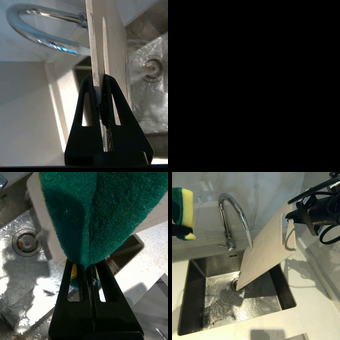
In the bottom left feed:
Prompt: In the real world, how wide is the drain located at (26, 243)?
Response: About 10.4 cm.

Prompt: What depth would a depth sensor at the camera report for the drain located at (26, 243)?
Response: It's about 72.6 cm away.

